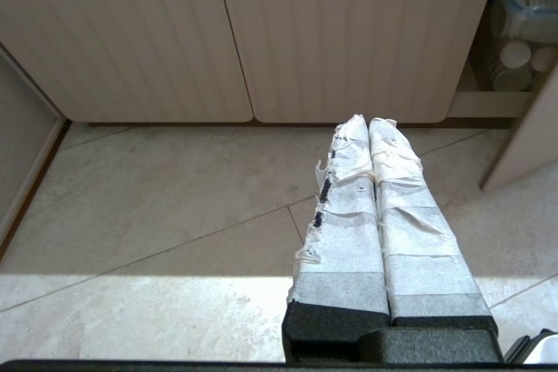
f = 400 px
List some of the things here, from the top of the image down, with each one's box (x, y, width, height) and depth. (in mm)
- white cylindrical container: [496, 38, 36, 31]; 815 mm
- white cylindrical container: [490, 61, 43, 31]; 871 mm

